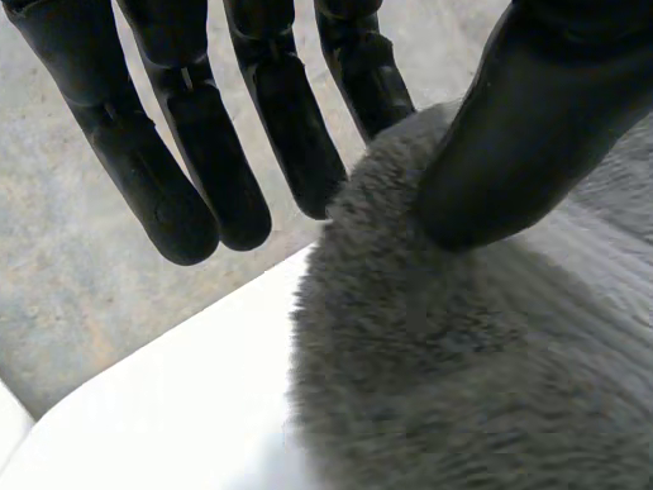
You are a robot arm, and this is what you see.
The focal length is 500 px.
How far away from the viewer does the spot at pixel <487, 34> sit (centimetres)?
It's about 54.5 cm away.
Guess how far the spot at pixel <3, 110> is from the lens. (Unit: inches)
It's about 17.1 in away.
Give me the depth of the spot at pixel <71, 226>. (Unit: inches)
It's 18.1 in away.
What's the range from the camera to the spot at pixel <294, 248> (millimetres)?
Its depth is about 515 mm.
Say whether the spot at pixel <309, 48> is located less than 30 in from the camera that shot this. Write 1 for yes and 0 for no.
1
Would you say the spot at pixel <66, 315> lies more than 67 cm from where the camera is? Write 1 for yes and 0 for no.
0
